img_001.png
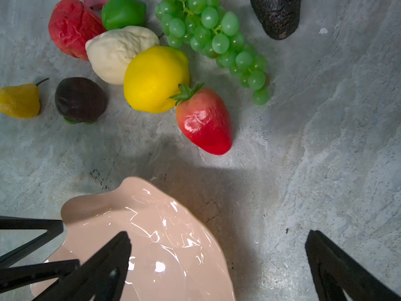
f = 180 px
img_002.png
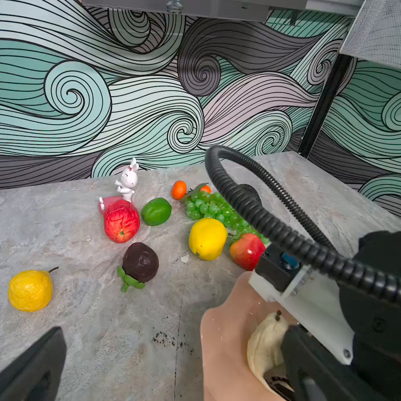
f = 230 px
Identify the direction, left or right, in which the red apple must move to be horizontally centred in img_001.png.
right
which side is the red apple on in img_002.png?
left
